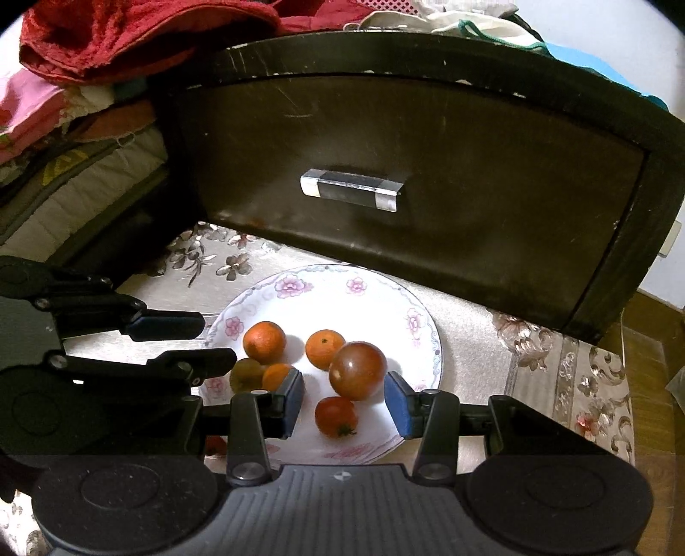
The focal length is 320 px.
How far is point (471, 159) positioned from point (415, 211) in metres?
0.069

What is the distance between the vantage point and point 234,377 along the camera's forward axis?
0.218 metres

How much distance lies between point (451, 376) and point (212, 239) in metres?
0.321

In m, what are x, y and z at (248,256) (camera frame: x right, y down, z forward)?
(-0.109, -0.051, 0.348)

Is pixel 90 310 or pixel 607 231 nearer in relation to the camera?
pixel 90 310

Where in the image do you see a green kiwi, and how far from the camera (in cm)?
(246,374), 21.6 cm

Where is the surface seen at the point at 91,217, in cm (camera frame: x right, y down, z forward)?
(-30.9, -10.3, 28.7)

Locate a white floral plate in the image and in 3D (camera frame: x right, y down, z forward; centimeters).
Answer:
[325,294], at (-1.7, -0.6, 28.6)

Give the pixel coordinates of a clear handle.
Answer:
(351, 189)

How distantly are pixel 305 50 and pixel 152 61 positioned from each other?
0.549 feet

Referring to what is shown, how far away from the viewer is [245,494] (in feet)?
0.160

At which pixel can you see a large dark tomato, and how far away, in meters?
(357, 370), 0.201 meters

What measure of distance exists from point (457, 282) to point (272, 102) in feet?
0.786

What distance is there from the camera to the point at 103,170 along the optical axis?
279 millimetres

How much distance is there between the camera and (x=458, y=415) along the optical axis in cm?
8.2

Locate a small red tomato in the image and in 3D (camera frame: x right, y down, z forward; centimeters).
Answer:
[336,416], at (-0.4, 7.3, 19.4)

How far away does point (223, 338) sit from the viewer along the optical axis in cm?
24.8

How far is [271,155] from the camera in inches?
11.12

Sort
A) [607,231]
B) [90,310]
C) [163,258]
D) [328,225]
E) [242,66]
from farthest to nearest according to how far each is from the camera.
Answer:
[163,258], [328,225], [242,66], [607,231], [90,310]

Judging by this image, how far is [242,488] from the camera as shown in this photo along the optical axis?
0.051m

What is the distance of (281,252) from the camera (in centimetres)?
34.5

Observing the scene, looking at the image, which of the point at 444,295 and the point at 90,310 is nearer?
the point at 90,310
